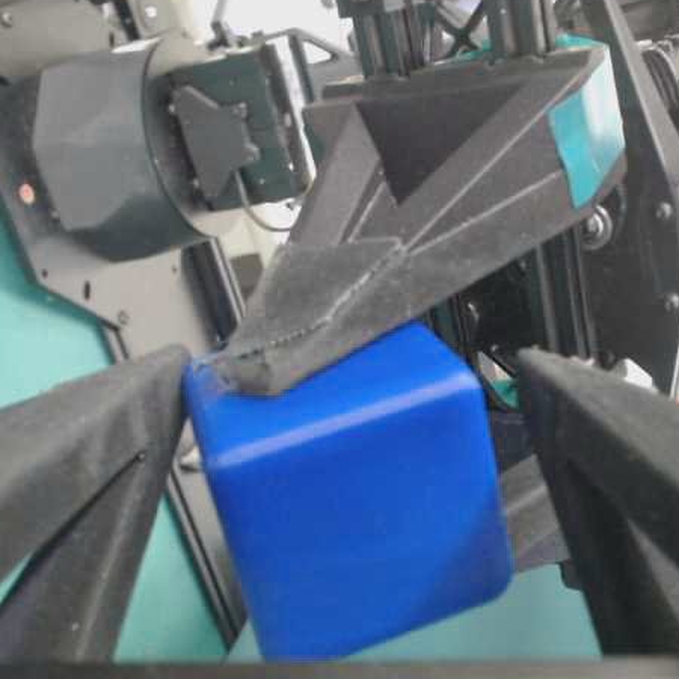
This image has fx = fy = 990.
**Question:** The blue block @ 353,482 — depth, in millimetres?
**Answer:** 134 mm

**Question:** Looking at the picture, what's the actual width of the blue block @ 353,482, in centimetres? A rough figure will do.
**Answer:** 4 cm

